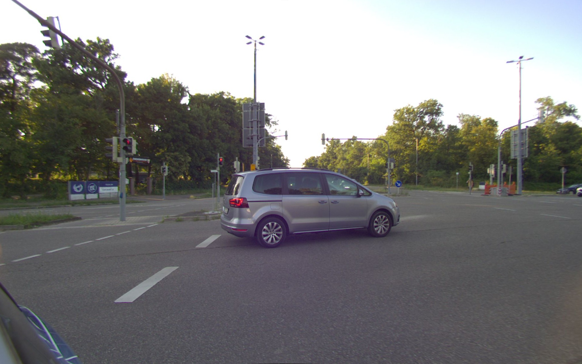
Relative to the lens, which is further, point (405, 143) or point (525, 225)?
point (405, 143)

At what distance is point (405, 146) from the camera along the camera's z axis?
67.9m

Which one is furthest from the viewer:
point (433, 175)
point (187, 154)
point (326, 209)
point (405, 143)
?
point (405, 143)

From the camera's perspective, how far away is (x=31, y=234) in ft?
28.4

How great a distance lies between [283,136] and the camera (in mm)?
27475

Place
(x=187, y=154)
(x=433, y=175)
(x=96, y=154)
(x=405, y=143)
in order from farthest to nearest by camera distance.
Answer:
(x=405, y=143) > (x=433, y=175) > (x=187, y=154) > (x=96, y=154)

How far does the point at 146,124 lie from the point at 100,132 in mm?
7308

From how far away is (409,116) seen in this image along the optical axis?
224 feet

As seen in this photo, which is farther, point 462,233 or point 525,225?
point 525,225

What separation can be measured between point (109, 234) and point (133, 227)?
1.31 m

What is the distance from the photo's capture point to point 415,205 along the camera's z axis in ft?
56.2

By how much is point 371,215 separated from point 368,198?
442mm

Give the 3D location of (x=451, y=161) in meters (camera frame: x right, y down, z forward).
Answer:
(35.77, -4.19, 65.68)

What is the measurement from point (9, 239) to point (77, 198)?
21.4m

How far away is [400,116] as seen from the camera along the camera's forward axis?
229 feet

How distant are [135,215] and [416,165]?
202ft

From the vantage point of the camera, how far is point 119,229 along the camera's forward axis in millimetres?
9443

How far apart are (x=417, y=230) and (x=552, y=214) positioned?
26.8 ft

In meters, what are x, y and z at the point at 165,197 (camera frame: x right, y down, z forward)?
(-12.87, 1.74, 32.25)

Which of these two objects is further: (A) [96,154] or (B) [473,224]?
(A) [96,154]

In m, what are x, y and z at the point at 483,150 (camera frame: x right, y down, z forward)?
(35.09, -5.24, 53.90)

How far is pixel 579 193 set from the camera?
31526mm

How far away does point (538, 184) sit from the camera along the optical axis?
156 ft
